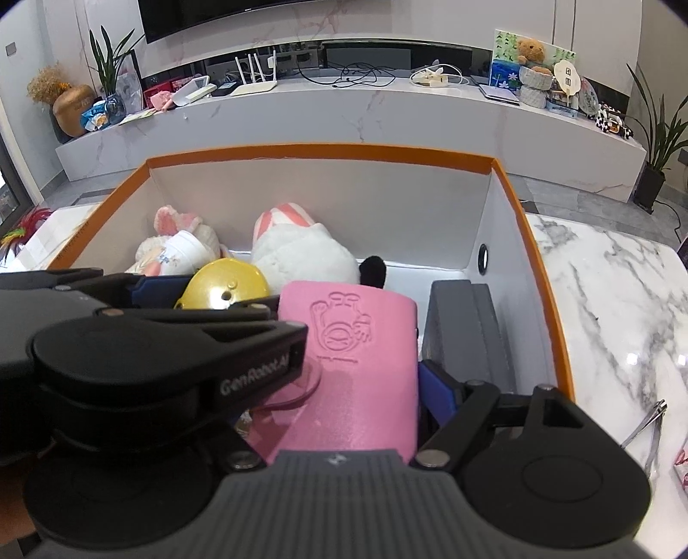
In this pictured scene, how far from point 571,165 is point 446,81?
2.112ft

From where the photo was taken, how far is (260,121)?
1233mm

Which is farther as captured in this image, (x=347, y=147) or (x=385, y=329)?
(x=347, y=147)

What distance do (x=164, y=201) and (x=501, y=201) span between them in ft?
0.953

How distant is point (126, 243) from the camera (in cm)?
23.5

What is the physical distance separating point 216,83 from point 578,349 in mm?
1746

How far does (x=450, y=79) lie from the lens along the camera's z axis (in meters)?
1.108

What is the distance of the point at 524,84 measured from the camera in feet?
3.165

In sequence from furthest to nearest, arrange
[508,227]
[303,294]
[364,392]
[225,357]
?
[508,227] → [303,294] → [364,392] → [225,357]

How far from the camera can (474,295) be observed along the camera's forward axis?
169 millimetres

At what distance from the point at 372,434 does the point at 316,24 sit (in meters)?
1.552

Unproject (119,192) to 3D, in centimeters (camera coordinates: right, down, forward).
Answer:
(-18.5, -8.3, 21.7)

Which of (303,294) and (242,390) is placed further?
(303,294)

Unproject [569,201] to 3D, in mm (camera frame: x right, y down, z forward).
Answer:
(951, -364, 1045)

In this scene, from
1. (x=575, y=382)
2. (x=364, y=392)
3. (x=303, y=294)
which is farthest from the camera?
(x=575, y=382)

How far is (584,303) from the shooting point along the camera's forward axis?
24.8 cm

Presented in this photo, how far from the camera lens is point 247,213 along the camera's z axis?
10.61 inches

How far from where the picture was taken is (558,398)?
0.075 meters

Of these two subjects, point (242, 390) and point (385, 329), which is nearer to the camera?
point (242, 390)

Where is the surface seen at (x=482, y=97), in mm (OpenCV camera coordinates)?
(563, -751, 1005)

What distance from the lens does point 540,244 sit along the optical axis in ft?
0.994

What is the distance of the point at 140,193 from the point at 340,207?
181mm

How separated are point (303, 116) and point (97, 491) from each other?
1.380 meters
